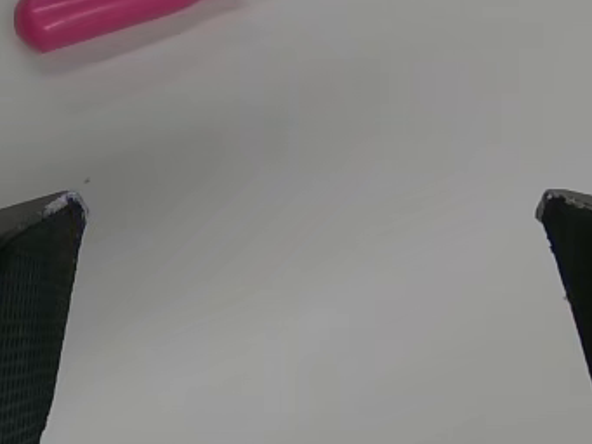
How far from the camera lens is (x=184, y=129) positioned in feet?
0.811

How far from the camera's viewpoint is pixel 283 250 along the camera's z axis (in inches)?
10.33

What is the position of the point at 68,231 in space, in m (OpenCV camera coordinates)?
(-0.033, 0.001, 0.097)

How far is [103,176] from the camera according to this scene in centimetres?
23.7

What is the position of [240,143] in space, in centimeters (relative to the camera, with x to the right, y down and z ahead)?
(-2.1, -3.0, 25.5)

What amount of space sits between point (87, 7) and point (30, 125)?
4.6cm

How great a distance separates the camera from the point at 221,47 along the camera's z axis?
25.1 cm

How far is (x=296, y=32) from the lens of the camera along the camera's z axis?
26.2 centimetres

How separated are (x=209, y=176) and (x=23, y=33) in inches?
3.21

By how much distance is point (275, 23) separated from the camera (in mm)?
259

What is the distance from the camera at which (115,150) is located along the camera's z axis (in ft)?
0.783

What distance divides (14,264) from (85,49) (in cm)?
17.8

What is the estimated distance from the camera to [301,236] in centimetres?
26.5

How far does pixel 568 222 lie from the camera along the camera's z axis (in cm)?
9.9

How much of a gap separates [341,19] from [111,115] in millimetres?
100

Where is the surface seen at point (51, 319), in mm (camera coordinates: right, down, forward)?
(-32, 13, 88)
